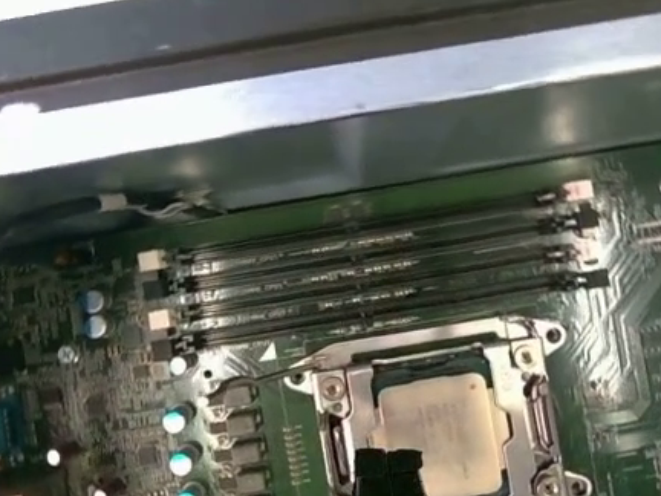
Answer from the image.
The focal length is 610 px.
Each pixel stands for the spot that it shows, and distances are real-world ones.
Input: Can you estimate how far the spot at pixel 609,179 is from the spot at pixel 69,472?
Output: My estimate is 224 mm.
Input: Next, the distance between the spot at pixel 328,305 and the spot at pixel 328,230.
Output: ~27 mm
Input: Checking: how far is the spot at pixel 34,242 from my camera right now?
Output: Depth: 222 mm.
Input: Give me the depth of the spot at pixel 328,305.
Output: Somewhere near 220 mm.
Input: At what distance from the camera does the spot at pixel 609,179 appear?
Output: 218 mm.
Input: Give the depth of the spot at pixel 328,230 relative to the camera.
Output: Looks like 220 mm.
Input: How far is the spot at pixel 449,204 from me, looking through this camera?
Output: Close to 219 mm.
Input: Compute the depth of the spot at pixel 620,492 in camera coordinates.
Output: It's roughly 216 mm from the lens.
